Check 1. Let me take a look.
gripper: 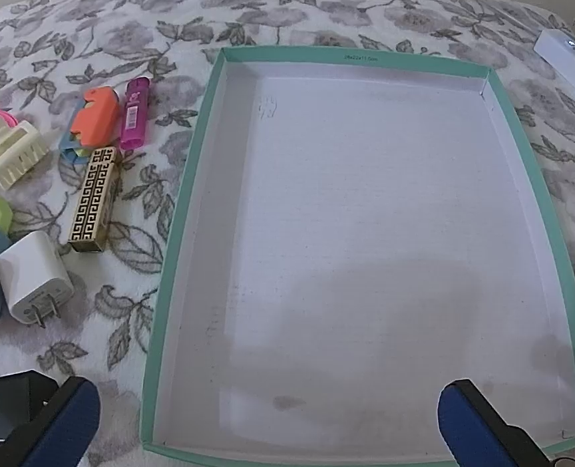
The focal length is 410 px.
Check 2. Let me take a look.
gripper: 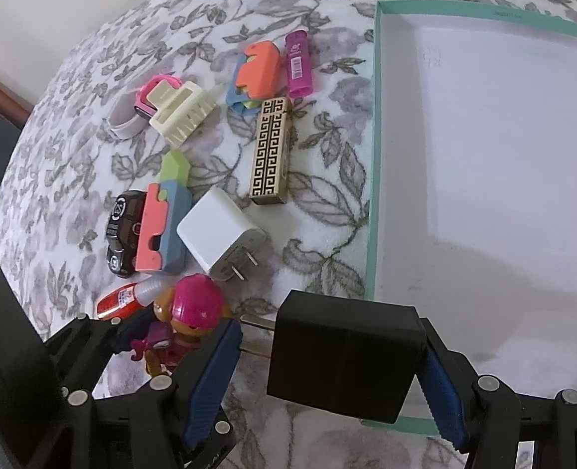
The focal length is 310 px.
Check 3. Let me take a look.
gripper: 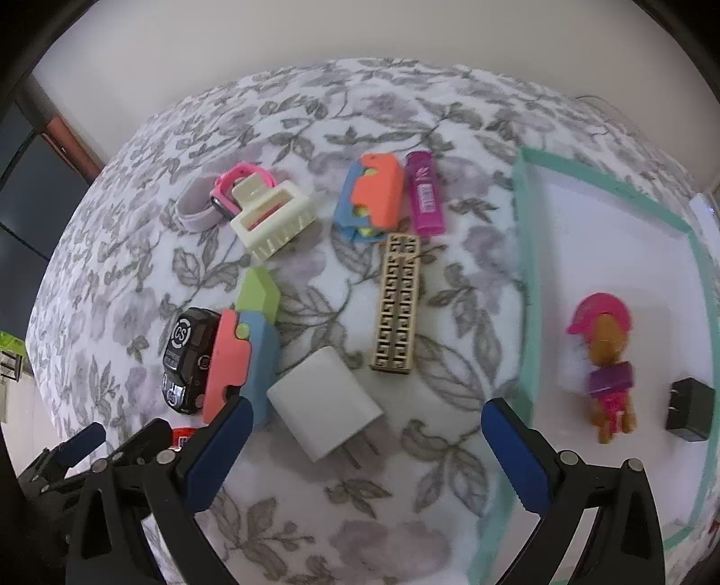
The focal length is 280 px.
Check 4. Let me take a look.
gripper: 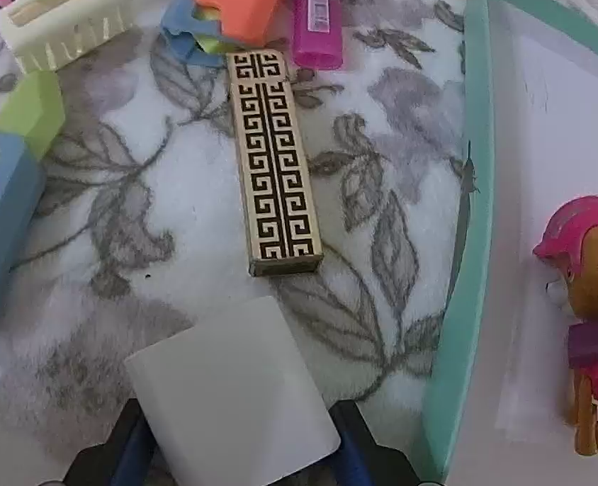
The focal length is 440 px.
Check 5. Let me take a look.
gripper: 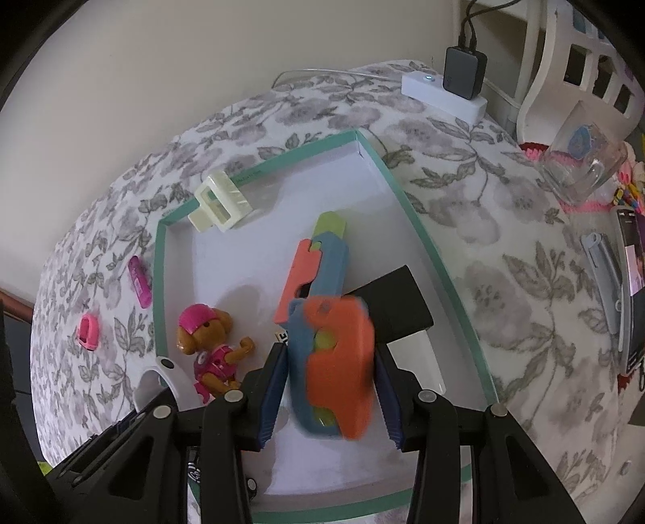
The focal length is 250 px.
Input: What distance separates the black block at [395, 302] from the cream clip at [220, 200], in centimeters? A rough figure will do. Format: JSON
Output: {"answer_cm": 17}
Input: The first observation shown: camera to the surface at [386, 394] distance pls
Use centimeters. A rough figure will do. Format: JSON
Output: {"answer_cm": 20}
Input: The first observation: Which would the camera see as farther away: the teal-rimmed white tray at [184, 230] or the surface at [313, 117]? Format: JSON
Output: {"answer": "surface at [313, 117]"}
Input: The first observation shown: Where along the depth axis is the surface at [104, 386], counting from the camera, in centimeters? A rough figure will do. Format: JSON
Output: {"answer_cm": 20}
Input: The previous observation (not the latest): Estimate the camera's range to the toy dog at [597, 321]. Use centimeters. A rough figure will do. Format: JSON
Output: {"answer_cm": 11}
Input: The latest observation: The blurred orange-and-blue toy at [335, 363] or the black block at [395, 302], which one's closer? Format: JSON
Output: {"answer": "blurred orange-and-blue toy"}
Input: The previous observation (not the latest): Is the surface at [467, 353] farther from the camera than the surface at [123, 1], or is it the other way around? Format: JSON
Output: {"answer": "surface at [123, 1]"}
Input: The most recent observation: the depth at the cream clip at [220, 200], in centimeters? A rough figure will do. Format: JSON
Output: {"answer_cm": 20}
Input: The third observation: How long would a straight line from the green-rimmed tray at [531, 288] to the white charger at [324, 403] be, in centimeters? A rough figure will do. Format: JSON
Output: {"answer_cm": 12}
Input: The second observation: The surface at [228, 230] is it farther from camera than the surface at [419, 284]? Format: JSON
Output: {"answer": true}
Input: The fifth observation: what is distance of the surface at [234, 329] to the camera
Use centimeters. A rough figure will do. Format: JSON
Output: {"answer_cm": 19}
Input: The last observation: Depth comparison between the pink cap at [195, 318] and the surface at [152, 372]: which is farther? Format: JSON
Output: {"answer": "pink cap at [195, 318]"}
